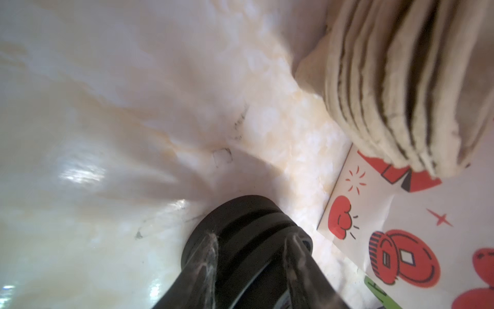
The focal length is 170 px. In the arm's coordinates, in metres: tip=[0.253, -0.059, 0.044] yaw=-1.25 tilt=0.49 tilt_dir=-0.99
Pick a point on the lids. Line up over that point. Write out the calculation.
Lids: pixel (240, 214)
Where the gripper would land: (240, 232)
Offset right in the image ≈ 0.006 m
Offset up in the image ≈ 0.000 m
Image right, in the arm's axes = (cos(yaw), sin(yaw)) = (cos(-1.25), sin(-1.25)) = (0.315, -0.949)
Image up, in the arm's axes = (-sin(yaw), cos(yaw)) = (0.949, 0.315)
Move = offset right × image right + offset up × image up = 0.006 × (0.315, -0.949) + 0.000 × (0.949, 0.315) = (0.002, -0.006) m
New position = tip + move = (0.253, -0.059) + (0.002, -0.006) = (0.255, -0.065) m
Distance to move = √(0.002² + (-0.006)²) = 0.006 m
Already lined up (within 0.02 m)? 0.006 < 0.02, so yes
